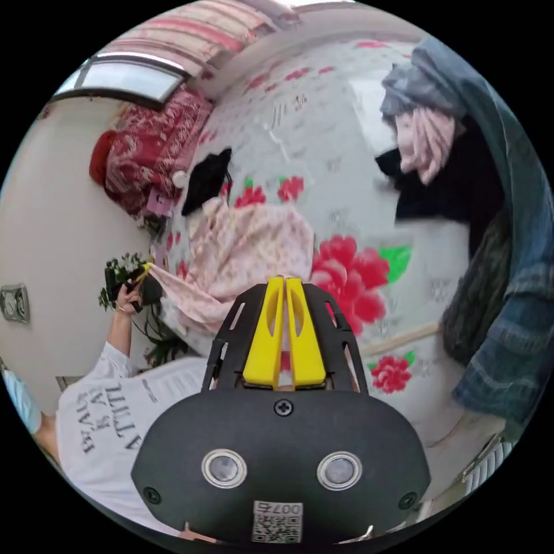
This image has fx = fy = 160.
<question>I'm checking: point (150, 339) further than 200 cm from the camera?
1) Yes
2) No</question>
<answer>2) No</answer>
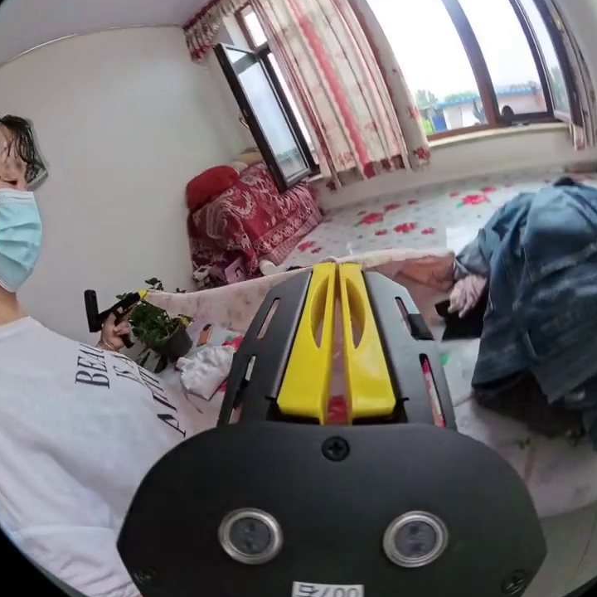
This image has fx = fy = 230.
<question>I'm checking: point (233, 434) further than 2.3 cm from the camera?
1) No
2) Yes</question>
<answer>2) Yes</answer>
